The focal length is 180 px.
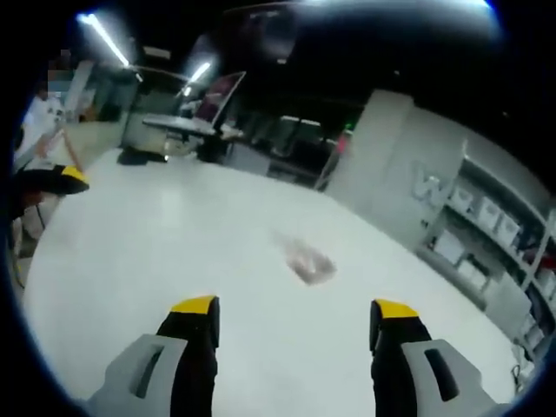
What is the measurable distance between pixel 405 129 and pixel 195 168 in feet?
9.436

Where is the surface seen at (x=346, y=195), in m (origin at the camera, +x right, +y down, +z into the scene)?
(0.846, -0.312, 2.642)

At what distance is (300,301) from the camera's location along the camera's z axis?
23.0cm

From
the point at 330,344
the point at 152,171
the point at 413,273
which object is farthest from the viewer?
the point at 413,273

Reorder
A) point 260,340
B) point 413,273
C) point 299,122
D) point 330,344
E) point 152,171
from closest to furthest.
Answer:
point 260,340 < point 330,344 < point 152,171 < point 413,273 < point 299,122

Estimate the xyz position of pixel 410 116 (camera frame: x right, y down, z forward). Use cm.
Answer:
(187.2, -153.5, 208.4)

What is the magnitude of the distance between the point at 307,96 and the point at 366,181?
2350mm

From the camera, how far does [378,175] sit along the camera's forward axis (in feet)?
7.666

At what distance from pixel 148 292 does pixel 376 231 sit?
0.960 meters

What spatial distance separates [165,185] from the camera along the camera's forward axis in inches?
13.65

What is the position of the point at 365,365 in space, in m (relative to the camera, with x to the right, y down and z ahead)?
(0.092, 0.181, 0.154)

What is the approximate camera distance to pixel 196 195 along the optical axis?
0.376 metres

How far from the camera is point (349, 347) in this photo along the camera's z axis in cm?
17.9

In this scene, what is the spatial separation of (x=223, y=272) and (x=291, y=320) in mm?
104

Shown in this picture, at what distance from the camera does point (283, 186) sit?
88.4 cm

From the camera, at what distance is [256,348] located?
0.141 metres

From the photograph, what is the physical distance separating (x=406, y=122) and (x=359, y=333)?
2.927 m

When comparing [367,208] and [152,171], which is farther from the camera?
[367,208]

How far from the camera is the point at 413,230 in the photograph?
2103 mm

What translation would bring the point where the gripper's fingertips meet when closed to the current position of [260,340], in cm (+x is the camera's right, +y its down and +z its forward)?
(-4.0, 6.9, 2.3)

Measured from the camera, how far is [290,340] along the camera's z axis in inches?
6.52

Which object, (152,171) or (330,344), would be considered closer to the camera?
(330,344)

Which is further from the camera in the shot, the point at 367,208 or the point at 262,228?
the point at 367,208

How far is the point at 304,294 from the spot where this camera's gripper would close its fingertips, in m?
0.134

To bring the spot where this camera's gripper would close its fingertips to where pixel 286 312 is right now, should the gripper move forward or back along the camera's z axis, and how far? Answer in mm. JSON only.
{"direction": "forward", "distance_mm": 75}

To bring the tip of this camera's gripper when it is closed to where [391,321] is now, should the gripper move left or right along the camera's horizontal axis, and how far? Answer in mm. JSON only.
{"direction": "right", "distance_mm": 45}

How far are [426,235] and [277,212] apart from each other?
2234 mm
